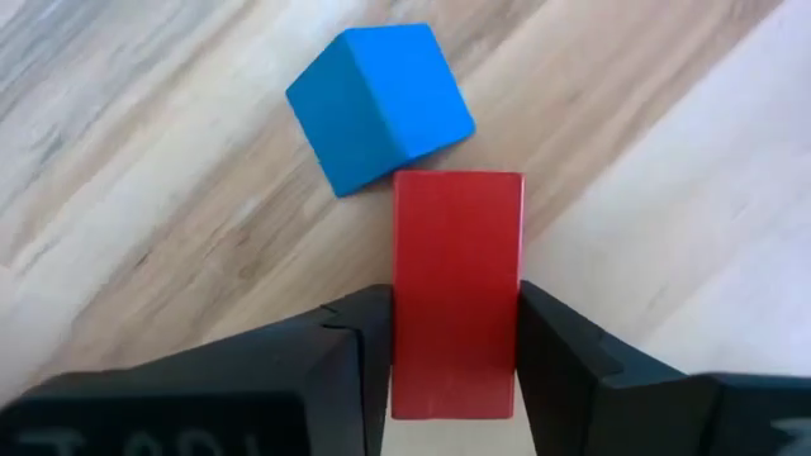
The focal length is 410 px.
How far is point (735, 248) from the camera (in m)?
0.112
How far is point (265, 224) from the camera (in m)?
0.105
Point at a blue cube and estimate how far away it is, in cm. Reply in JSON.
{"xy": [379, 108], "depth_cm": 8.6}
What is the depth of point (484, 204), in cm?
9.4
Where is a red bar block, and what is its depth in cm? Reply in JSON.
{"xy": [458, 253], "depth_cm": 9.4}
